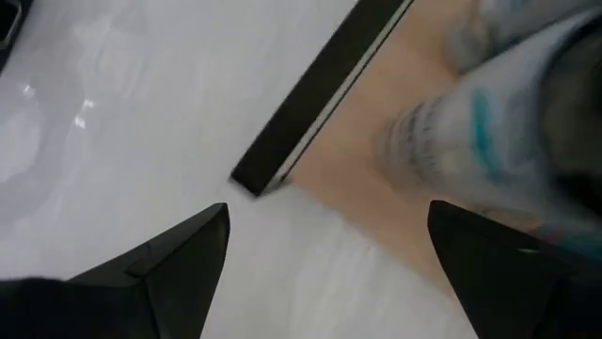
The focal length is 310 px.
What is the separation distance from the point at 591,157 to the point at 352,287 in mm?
225

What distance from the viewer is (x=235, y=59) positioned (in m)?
0.273

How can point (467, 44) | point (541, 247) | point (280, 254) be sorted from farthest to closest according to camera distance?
1. point (280, 254)
2. point (467, 44)
3. point (541, 247)

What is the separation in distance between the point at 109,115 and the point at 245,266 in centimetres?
18.5

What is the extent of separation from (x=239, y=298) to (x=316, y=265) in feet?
0.248

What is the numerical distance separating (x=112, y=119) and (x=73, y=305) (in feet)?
0.919

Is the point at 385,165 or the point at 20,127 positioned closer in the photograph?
the point at 385,165

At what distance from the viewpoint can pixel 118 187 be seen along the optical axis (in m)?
0.276

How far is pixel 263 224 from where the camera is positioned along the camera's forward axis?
0.271m

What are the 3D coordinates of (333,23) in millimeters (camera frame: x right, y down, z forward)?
(30, -131, 269)

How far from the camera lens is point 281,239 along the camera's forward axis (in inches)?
10.66

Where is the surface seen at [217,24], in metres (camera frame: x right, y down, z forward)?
(-0.074, -0.132, 0.274)

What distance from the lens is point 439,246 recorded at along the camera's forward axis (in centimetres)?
9.9

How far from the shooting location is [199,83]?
0.274 metres

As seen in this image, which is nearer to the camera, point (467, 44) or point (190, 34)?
point (467, 44)

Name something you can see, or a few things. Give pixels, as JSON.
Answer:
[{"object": "can", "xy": [470, 141]}]

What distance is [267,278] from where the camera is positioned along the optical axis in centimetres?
27.1

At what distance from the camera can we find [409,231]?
225mm
